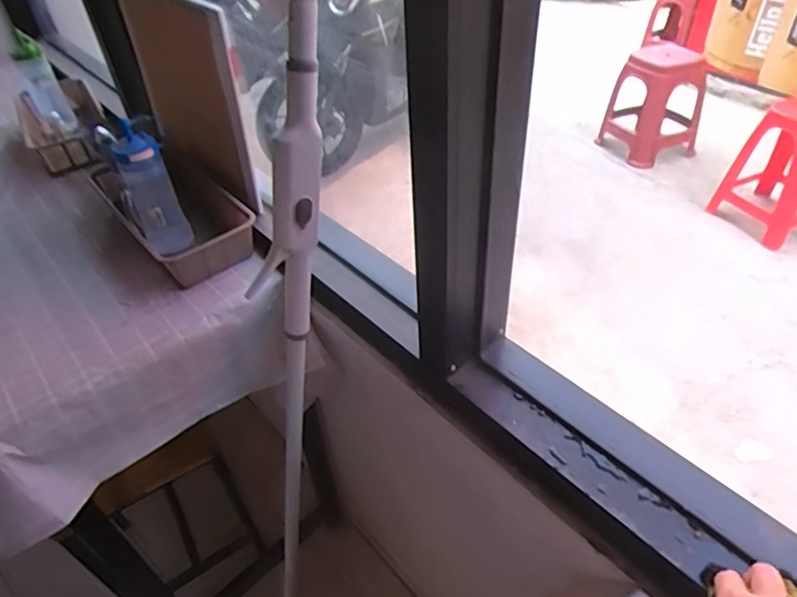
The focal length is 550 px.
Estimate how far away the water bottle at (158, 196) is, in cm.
83.3
